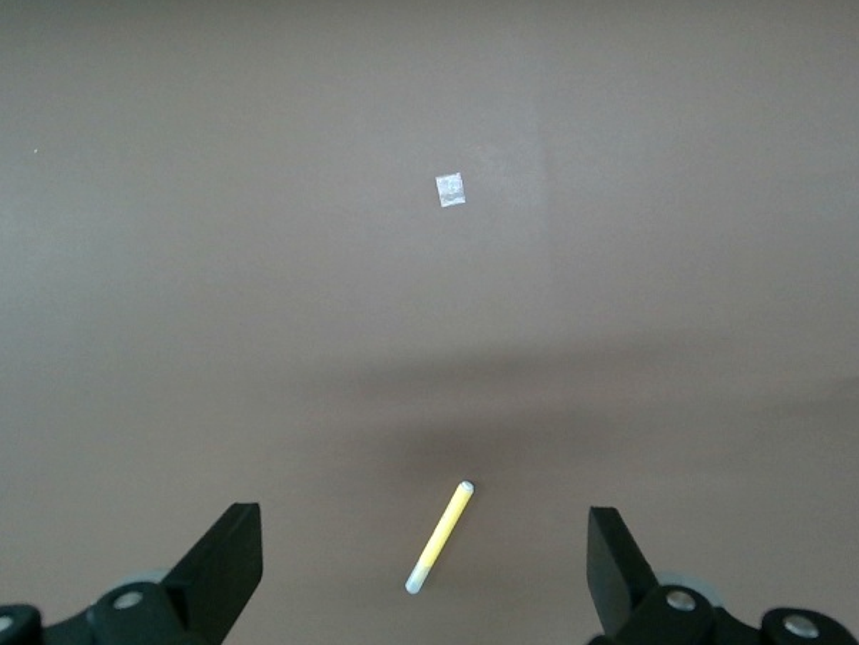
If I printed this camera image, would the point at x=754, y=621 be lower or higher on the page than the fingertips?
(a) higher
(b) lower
(b) lower
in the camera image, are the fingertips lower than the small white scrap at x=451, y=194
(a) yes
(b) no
(a) yes
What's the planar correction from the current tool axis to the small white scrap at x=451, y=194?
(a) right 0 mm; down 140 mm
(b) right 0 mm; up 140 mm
(b) right 0 mm; up 140 mm
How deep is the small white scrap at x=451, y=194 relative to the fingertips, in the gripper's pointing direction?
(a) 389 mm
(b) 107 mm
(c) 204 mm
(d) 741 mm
(a) 389 mm
